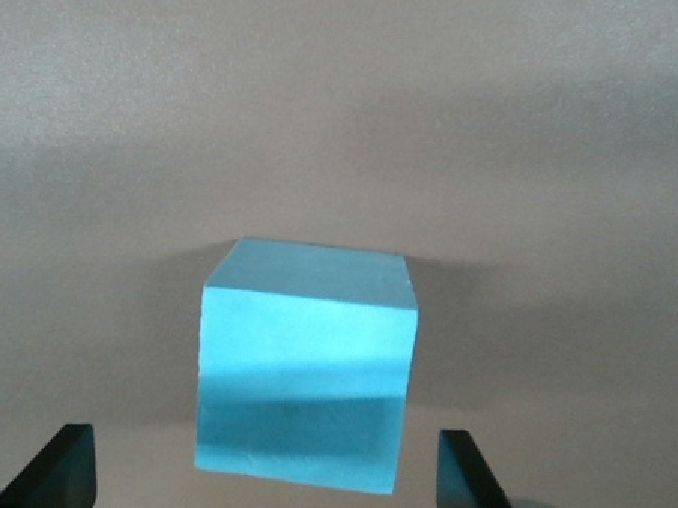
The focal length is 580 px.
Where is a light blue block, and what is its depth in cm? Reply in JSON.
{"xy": [307, 332], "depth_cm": 16.3}
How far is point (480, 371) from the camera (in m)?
0.222
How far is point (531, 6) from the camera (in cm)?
19.2
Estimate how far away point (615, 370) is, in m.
0.218
